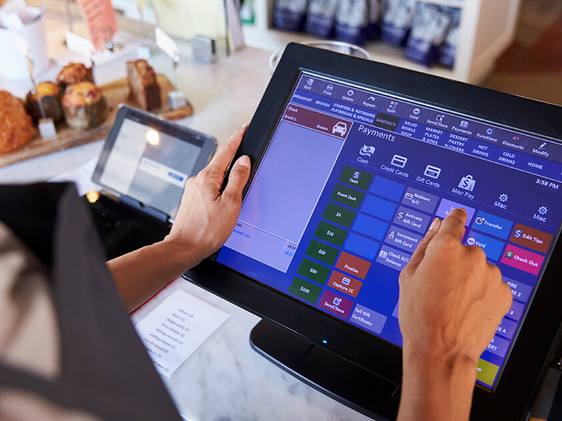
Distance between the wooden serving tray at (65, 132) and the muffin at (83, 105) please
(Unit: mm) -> 66 mm.
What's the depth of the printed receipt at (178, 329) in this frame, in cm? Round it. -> 76 cm.
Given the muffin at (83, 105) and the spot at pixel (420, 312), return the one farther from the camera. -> The muffin at (83, 105).
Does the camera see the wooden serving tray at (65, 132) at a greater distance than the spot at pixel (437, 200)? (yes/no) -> Yes.
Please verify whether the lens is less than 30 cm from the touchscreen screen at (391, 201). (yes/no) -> No.
